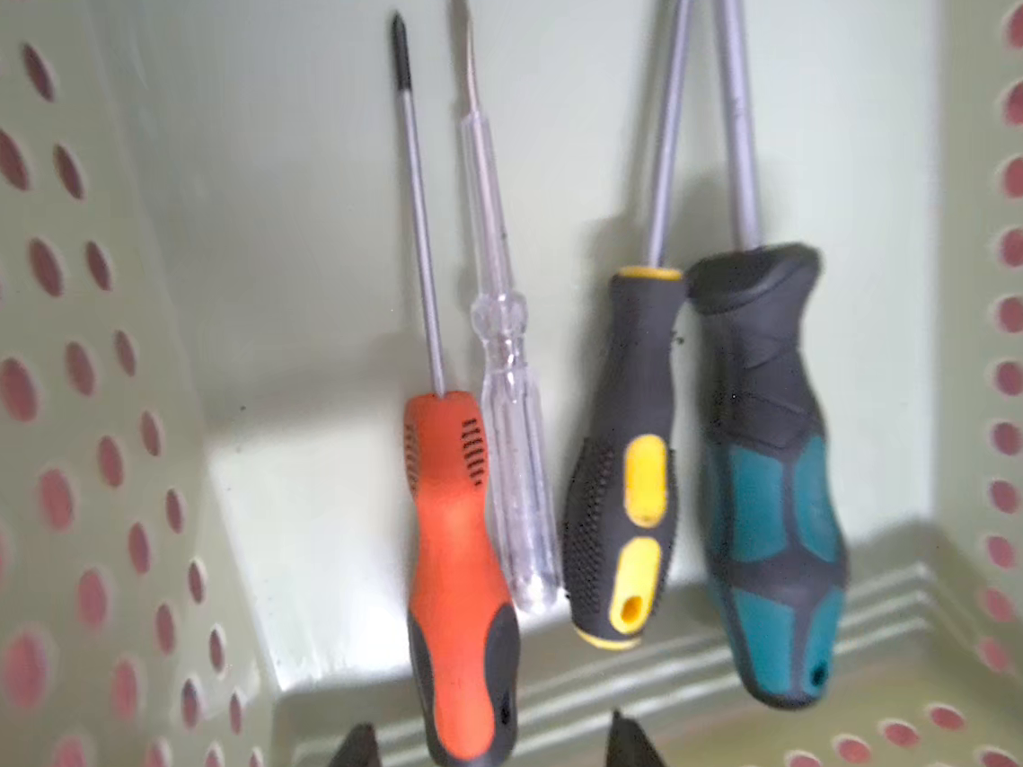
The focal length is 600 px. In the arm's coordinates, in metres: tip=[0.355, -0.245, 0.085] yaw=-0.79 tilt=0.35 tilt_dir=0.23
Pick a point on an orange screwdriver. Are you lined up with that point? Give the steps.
Orange screwdriver: pixel (461, 598)
Going straight down, the gripper lands at: (467, 598)
Error right in the image ≈ -0.001 m
Error up in the image ≈ 0.000 m
Image right, in the arm's axes = (cos(yaw), sin(yaw)) = (cos(-0.79), sin(-0.79)) = (0.704, -0.710)
Image up, in the arm's axes = (-sin(yaw), cos(yaw)) = (0.710, 0.704)
Move = error right × image right + error up × image up = -0.001 × (0.704, -0.710) + 0.000 × (0.710, 0.704) = (-0.001, 0.001) m
New position = tip + move = (0.355, -0.245) + (-0.001, 0.001) = (0.354, -0.244) m
Length of the move = √((-0.001)² + 0.001²) = 0.001 m
Lined up (within 0.02 m)? 0.001 < 0.02, so yes
